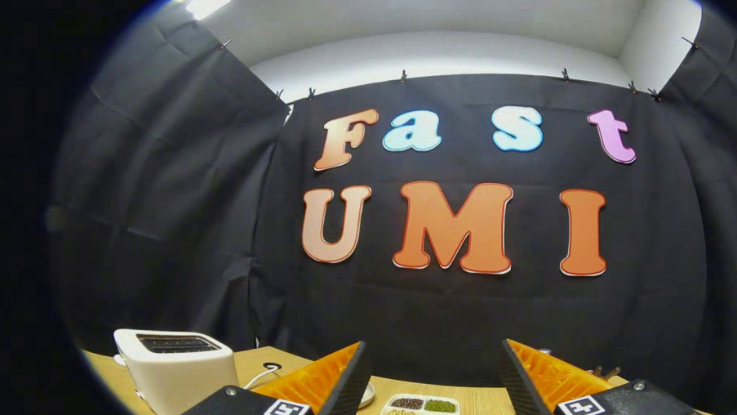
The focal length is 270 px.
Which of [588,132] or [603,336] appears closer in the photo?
[603,336]

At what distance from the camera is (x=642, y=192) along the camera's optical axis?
53.8cm

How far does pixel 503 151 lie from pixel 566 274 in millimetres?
511

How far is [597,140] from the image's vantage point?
0.677 m

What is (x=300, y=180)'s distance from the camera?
1195 millimetres

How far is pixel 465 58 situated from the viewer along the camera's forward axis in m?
1.257

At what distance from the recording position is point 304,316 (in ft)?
3.180

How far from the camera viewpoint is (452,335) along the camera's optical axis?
66.7 centimetres

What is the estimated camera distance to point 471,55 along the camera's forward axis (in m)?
1.253

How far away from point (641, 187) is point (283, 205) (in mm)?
1435

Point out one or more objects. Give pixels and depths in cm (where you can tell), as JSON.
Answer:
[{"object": "small white divided dish", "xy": [420, 412], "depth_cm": 36.2}, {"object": "white toaster", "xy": [170, 372]}]

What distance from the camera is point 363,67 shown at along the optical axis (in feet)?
4.908

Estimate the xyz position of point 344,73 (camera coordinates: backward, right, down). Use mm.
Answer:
(-1530, -209, -979)

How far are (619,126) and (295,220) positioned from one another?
1408 millimetres

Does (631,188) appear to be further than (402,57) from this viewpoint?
No

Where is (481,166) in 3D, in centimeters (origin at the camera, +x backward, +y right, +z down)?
(-83.1, 36.8, -16.6)

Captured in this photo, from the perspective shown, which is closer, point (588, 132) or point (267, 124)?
point (588, 132)

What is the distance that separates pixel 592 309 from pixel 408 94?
121.0cm
